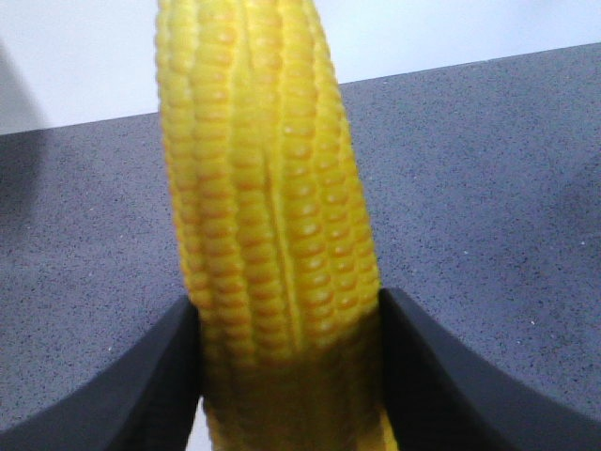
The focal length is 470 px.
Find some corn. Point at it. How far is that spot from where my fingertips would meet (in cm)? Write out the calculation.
Where the fingertips would meet: pixel (289, 321), depth: about 12.0 cm
Corn: pixel (272, 220), depth: about 9.1 cm
Forward = object depth - fingertip depth = 9.1 - 12.0 = -2.9 cm
Right of the fingertips: about -0.3 cm
Down from the fingertips: about -2.7 cm
Total distance = sqrt(forward^2 + right^2 + down^2) = sqrt((-2.9)^2 + (-0.3)^2 + (-2.7)^2) = 4.0 cm
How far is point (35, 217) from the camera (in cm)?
53.8
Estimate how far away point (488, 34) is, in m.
0.578
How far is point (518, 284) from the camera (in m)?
0.415
